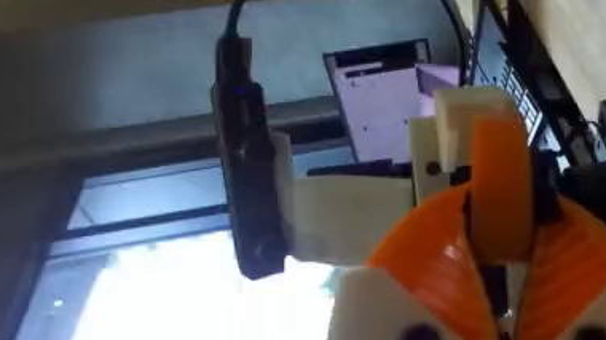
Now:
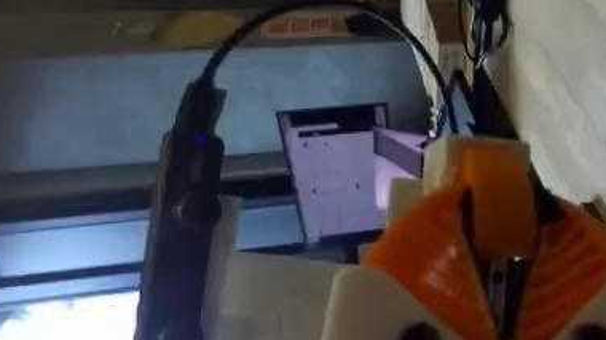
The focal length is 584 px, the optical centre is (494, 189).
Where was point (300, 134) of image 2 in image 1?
[347, 75]
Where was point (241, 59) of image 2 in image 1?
[287, 8]
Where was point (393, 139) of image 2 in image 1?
[433, 75]
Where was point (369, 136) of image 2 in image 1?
[412, 73]
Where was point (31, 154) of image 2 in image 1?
[105, 111]
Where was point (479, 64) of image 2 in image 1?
out of view
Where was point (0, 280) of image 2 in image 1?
[96, 227]
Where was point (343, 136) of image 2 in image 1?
[388, 74]
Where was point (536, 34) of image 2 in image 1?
out of view
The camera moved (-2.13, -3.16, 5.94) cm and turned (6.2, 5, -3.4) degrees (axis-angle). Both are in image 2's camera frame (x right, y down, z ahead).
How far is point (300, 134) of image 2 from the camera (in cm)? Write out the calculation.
In image 1: (347, 75)
Lens distortion: small
With the camera's turn undone = (347, 75) rotated by (-6.2, -5, 3.4) degrees = (300, 127)
Parallax in y = 127 - 134 = -7 px, too small to triangulate
Estimated depth ≈ 201.6 cm
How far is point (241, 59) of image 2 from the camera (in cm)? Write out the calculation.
In image 1: (287, 8)
Lens distortion: small
With the camera's turn undone = (287, 8) rotated by (-6.2, -5, 3.4) degrees = (244, 57)
Parallax in x = 244 - 241 = 3 px, too small to triangulate
Estimated depth ≈ 285.8 cm
